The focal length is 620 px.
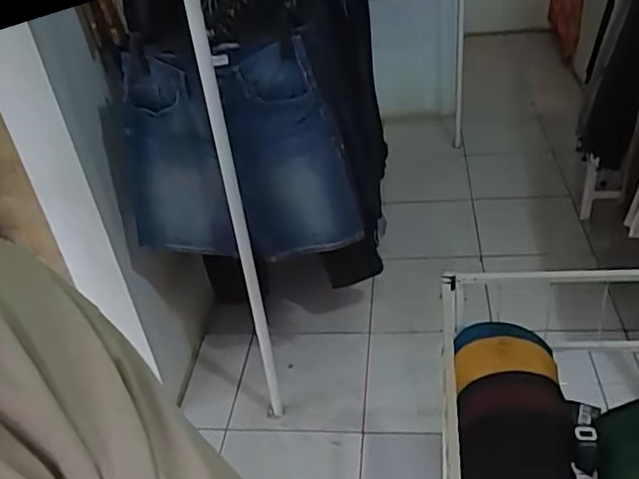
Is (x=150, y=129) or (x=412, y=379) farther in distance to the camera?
(x=412, y=379)

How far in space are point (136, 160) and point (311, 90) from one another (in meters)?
0.45

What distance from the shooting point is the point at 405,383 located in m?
1.88

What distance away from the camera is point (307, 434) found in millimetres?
1760

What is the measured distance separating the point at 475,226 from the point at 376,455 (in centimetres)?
122.8

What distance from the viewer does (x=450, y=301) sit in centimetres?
122.4

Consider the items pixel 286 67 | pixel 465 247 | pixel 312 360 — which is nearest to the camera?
pixel 286 67

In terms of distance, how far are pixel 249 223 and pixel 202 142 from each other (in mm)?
218

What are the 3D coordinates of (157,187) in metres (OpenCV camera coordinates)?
(-0.372, -0.120, 1.433)

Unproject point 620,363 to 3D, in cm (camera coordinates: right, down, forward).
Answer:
(59.8, 24.6, 123.9)

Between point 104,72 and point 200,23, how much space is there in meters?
0.30

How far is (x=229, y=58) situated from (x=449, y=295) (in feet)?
2.11

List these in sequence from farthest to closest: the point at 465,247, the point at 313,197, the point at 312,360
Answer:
the point at 465,247 > the point at 312,360 > the point at 313,197

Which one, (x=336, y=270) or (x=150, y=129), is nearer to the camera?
(x=150, y=129)

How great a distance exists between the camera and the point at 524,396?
1.06 m

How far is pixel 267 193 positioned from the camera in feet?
4.57

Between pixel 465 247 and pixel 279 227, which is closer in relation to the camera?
pixel 279 227

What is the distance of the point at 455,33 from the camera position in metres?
2.67

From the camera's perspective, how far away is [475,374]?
1.16 metres

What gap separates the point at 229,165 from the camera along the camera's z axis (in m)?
1.36

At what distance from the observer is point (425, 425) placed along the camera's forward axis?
1815mm

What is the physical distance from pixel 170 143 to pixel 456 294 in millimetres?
690

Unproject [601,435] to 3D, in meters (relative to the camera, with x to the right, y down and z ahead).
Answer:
(0.457, 0.318, 1.010)
